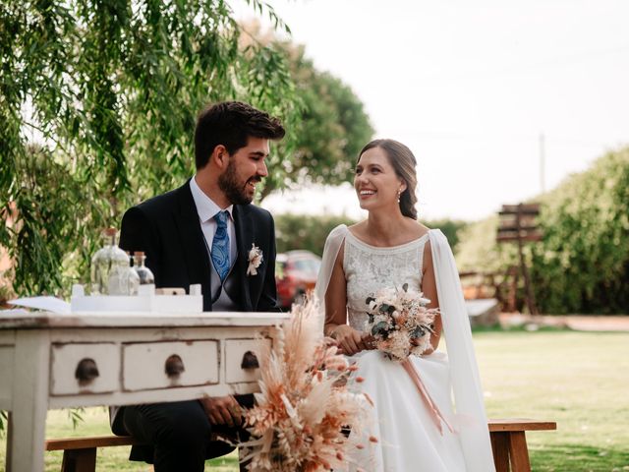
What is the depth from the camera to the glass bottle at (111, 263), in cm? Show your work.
Edges: (110, 227), (109, 294)
Physical size across the line of sight: about 22.0 cm
Size in the image = sqrt((110 - 109)^2 + (294 - 227)^2) = 67 px
Focal length: about 910 px
Distance = focal length * physical size / size in the image = 910 * 22.0 / 67 = 298.8 cm
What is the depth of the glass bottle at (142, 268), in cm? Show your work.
Edges: (135, 251), (148, 284)
Physical size across the line of sight: about 11.8 cm
Size in the image = sqrt((148 - 135)^2 + (284 - 251)^2) = 35 px
Distance = focal length * physical size / size in the image = 910 * 11.8 / 35 = 306.8 cm
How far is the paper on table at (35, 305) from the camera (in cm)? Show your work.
Edges: (7, 301), (70, 309)
Physical size across the line of sight: about 20.0 cm
Size in the image = sqrt((70 - 7)^2 + (309 - 301)^2) = 64 px
Distance = focal length * physical size / size in the image = 910 * 20.0 / 64 = 284.4 cm
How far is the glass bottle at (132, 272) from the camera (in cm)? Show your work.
Edges: (130, 255), (130, 295)
Physical size across the line of sight: about 12.9 cm
Size in the image = 295 - 255 = 40 px
Distance = focal length * physical size / size in the image = 910 * 12.9 / 40 = 293.5 cm
